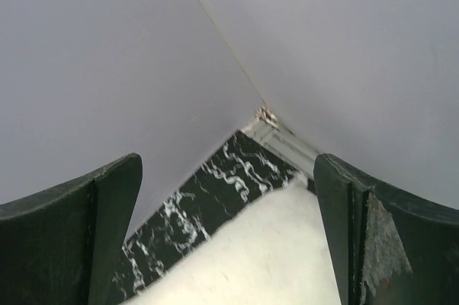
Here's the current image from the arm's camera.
Give a pixel on a pillow, and its distance along the optical axis in centimetres. Answer in JSON.

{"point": [259, 264], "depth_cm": 32.7}

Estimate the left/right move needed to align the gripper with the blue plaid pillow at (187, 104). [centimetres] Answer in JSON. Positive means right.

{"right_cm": null}

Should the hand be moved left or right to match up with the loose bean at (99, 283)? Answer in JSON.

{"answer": null}

